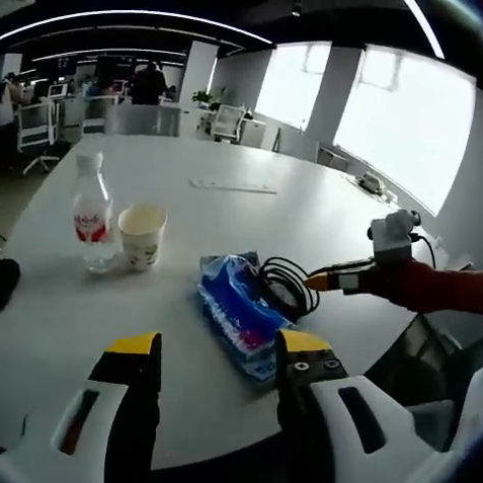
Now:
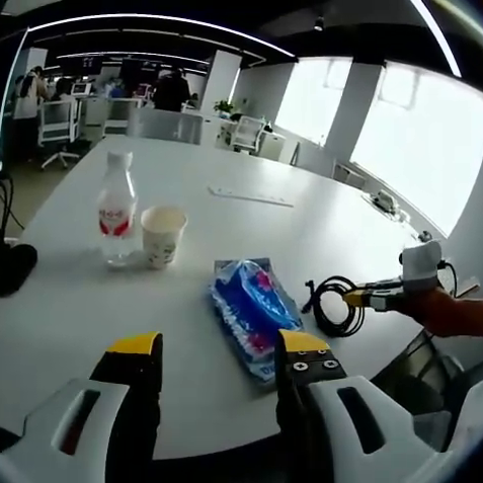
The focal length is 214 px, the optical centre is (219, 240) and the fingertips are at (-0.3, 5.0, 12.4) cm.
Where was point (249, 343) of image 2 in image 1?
[241, 341]
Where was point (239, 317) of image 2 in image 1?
[228, 314]
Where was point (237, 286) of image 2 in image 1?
[224, 282]
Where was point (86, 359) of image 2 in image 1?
[78, 371]
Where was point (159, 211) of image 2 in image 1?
[136, 211]
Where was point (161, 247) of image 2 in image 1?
[142, 249]
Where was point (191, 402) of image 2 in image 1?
[188, 407]
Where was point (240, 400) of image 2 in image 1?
[236, 402]
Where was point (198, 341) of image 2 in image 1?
[189, 342]
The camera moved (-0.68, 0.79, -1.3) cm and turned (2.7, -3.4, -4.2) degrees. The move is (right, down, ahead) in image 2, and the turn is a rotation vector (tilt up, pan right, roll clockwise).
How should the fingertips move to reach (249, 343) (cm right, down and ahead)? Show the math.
Match in image 1: (241, 341)
Lens distortion: significant, but it mostly cancels in the depth
Corrected for the turn = (241, 341) rotated by (-2.7, 3.4, 4.2) degrees = (247, 356)
Parallax in y = 356 - 343 = 13 px
Pixels from centre = 356 - 240 = 116 px
Depth = (focal length * move down - pixels from centre * move ahead) / parallax = (214 * 0.79 - 116 * (-1.3)) / 13 = (169.06 - (-150.8)) / 13 = 319.86 / 13 = 24.6 cm
Right of the camera ≈ 3.8 cm
Down from the camera ≈ 13.1 cm
Offset = (right, down, depth) - fingertips = (3.8, 13.1, 24.6) - (-0.3, 5.0, 12.4) = (4.1, 8.1, 12.2) cm
Between the fingers? no
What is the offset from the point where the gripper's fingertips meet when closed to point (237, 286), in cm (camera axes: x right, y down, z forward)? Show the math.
Match in image 1: (224, 282)
Lens distortion: small
Corrected for the turn = (224, 282) rotated by (-2.7, 3.4, 4.2) degrees = (233, 293)
Parallax in y = 293 - 286 = 7 px, too small to triangulate
Depth ≈ 29.8 cm
Right of the camera = (x - centre x) * depth / focal length = (237 - 219) * 29.8 / 214 = 2.5 cm
Down from the camera = (y - centre y) * depth / focal length = (286 - 240) * 29.8 / 214 = 6.4 cm
Offset = (right, down, depth) - fingertips = (2.5, 6.4, 29.8) - (-0.3, 5.0, 12.4) = (2.8, 1.4, 17.4) cm
Between the fingers? no
